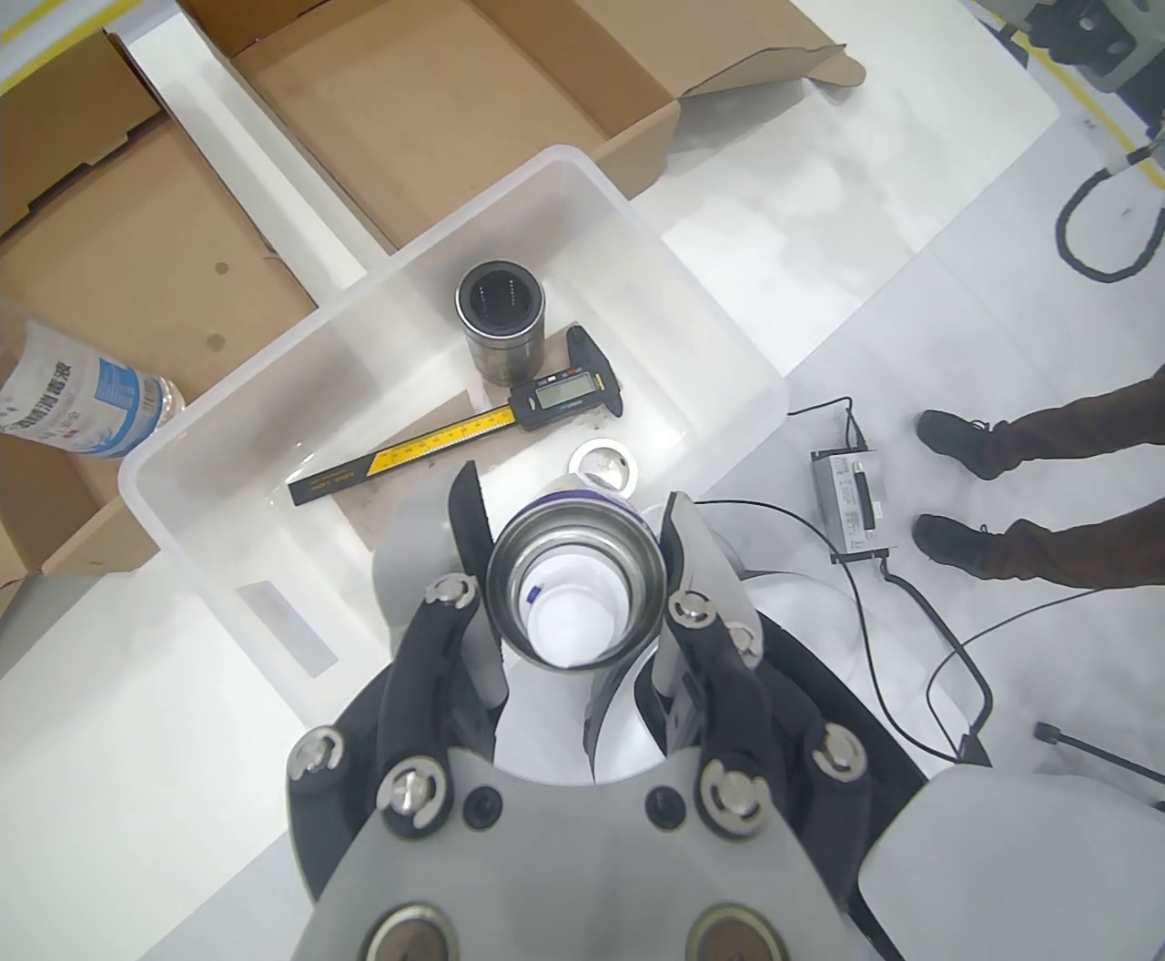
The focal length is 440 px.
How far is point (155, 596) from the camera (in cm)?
27.9
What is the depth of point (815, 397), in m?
1.15
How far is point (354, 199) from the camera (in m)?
0.32
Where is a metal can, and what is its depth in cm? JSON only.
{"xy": [499, 295], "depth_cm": 26.3}
